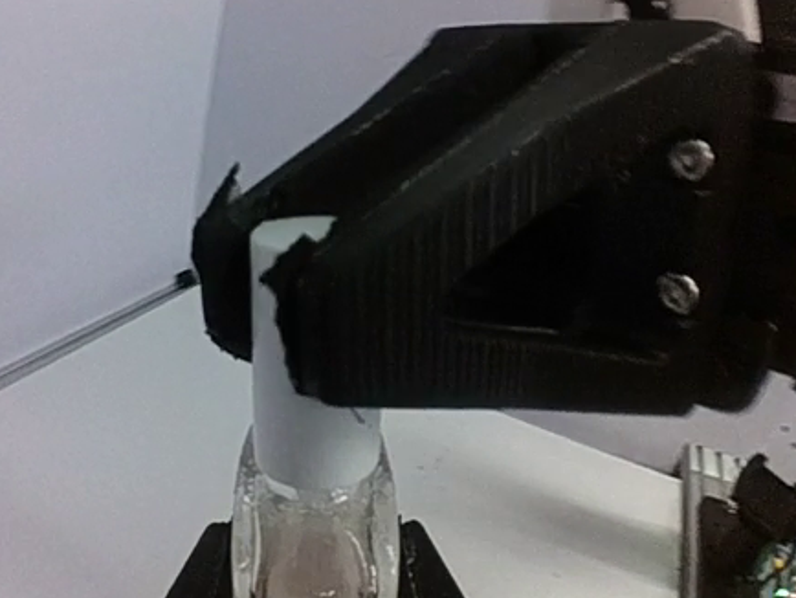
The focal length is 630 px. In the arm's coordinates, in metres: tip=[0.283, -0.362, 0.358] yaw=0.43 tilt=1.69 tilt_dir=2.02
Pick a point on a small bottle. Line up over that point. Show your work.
Small bottle: pixel (318, 536)
Going straight down, the gripper lands at: (322, 543)
Gap right in the picture ≈ -0.004 m
Gap up in the picture ≈ -0.014 m
Picture right, in the arm's axes = (cos(yaw), sin(yaw)) = (cos(0.43), sin(0.43)) = (0.909, 0.417)
Picture up, in the arm's axes = (-sin(yaw), cos(yaw)) = (-0.417, 0.909)
Move = gap right × picture right + gap up × picture up = -0.004 × (0.909, 0.417) + (-0.014) × (-0.417, 0.909) = (0.002, -0.014) m
New position = tip + move = (0.283, -0.362) + (0.002, -0.014) = (0.285, -0.376) m
Distance to move = √(0.002² + (-0.014)²) = 0.014 m
Lined up before the move (within 0.02 m)? 0.014 < 0.02, so yes
